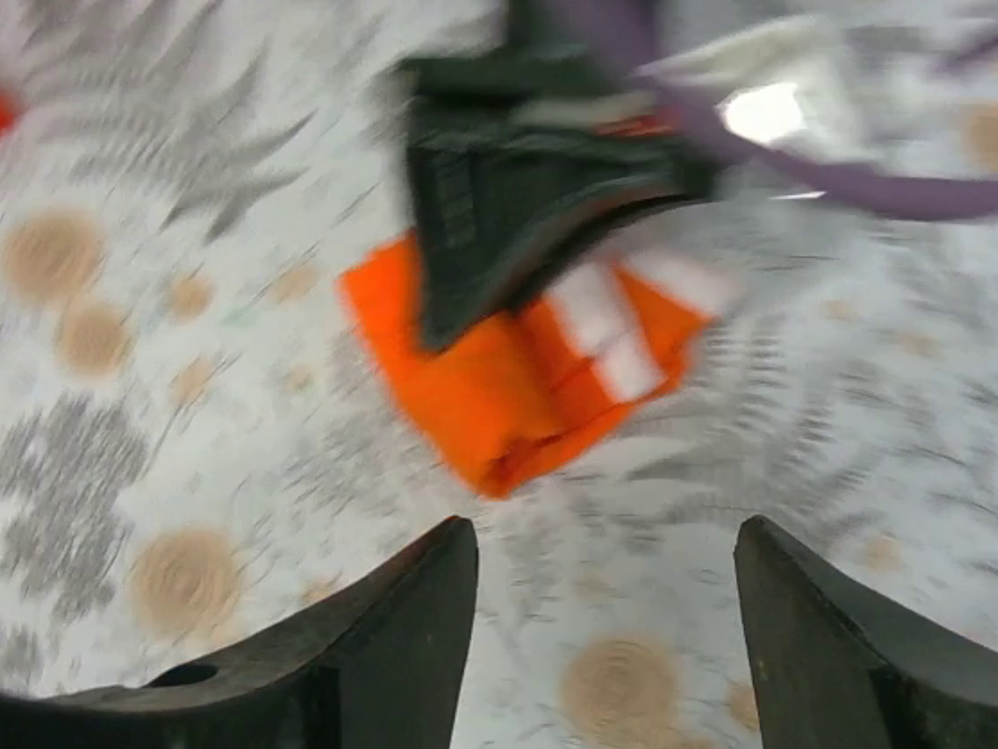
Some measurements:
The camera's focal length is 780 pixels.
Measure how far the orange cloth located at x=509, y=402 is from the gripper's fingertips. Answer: approx. 14.7 cm
